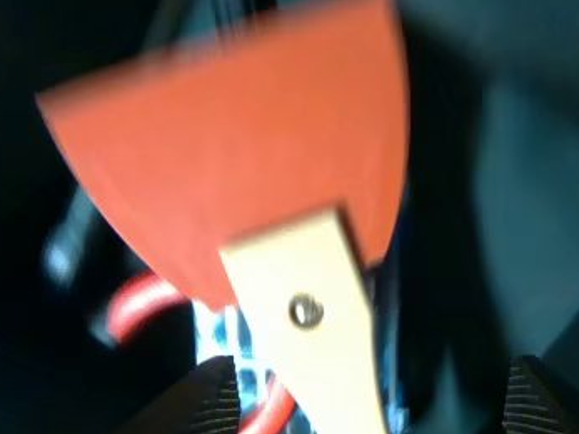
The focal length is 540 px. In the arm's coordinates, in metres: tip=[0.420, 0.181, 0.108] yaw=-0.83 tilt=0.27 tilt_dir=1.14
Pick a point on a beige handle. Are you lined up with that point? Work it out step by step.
Beige handle: pixel (292, 262)
Going straight down, the gripper lands at: (405, 238)
Gap right in the picture ≈ -0.028 m
Gap up in the picture ≈ 0.008 m, after correcting for the viewing angle (in raw pixels, the point is below the landing spot)
Picture right, in the arm's axes = (cos(yaw), sin(yaw)) = (cos(-0.83), sin(-0.83)) = (0.675, -0.738)
Picture up, in the arm's axes = (-sin(yaw), cos(yaw)) = (0.738, 0.675)
Move = gap right · picture right + gap up · picture up = -0.028 · (0.675, -0.738) + 0.008 · (0.738, 0.675) = (-0.013, 0.026) m
Target = tip + move = (0.420, 0.181) + (-0.013, 0.026) = (0.407, 0.207) m
Length of the move = √((-0.013)² + 0.026²) = 0.029 m
Lined up (within 0.02 m)? 0.029 ≥ 0.02, so no
